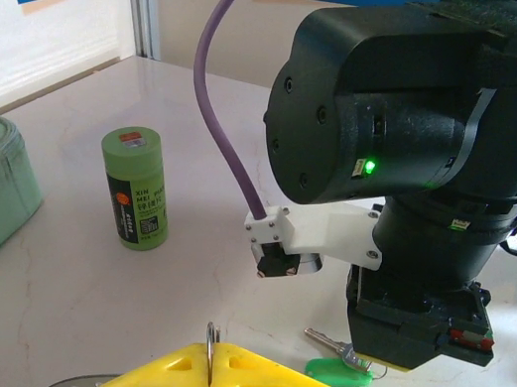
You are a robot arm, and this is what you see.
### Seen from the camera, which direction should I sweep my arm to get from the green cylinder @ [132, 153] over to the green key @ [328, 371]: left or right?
right

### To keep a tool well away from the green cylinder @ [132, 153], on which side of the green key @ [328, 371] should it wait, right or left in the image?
right

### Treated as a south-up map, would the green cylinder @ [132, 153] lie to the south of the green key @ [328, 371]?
yes

